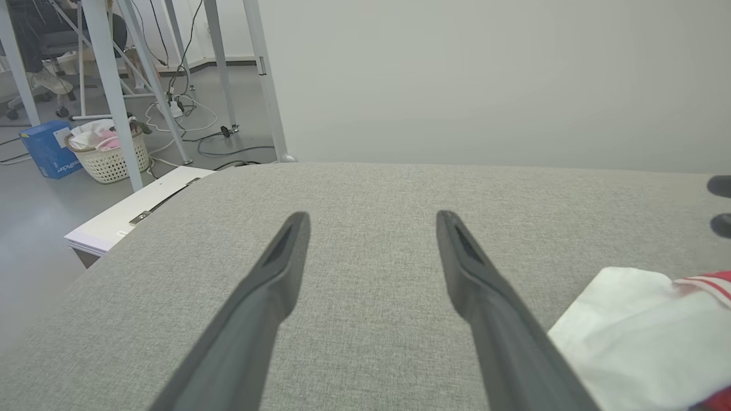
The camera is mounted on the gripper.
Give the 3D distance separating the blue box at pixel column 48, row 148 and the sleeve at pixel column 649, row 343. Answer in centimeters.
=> The sleeve at pixel column 649, row 343 lies at a distance from the blue box at pixel column 48, row 148 of about 173.0 cm.
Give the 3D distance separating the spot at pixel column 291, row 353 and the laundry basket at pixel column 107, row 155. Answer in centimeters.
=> The laundry basket at pixel column 107, row 155 lies at a distance from the spot at pixel column 291, row 353 of about 127.6 cm.
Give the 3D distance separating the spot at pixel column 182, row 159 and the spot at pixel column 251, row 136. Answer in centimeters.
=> The spot at pixel column 251, row 136 lies at a distance from the spot at pixel column 182, row 159 of about 32.4 cm.
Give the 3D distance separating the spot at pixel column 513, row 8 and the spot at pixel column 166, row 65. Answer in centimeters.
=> The spot at pixel column 166, row 65 lies at a distance from the spot at pixel column 513, row 8 of about 267.8 cm.
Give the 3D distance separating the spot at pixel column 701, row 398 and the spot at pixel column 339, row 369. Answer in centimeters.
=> The spot at pixel column 339, row 369 lies at a distance from the spot at pixel column 701, row 398 of about 18.8 cm.
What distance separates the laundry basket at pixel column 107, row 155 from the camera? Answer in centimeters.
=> From the viewpoint of this photo, the laundry basket at pixel column 107, row 155 is 109.6 cm away.
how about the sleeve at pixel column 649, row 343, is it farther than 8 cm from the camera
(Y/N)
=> Y.
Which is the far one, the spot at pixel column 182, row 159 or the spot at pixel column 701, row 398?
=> Measured from the camera, the farther of the spot at pixel column 182, row 159 and the spot at pixel column 701, row 398 is the spot at pixel column 182, row 159.
